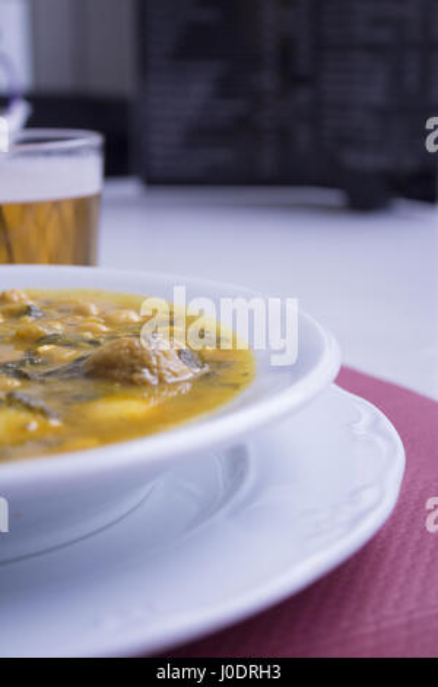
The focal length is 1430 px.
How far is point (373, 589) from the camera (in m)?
0.50
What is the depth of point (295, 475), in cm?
55.5
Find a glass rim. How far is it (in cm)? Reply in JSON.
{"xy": [57, 141], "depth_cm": 94.0}
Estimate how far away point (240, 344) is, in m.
0.62
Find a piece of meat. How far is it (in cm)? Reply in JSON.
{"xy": [142, 363], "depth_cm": 55.8}
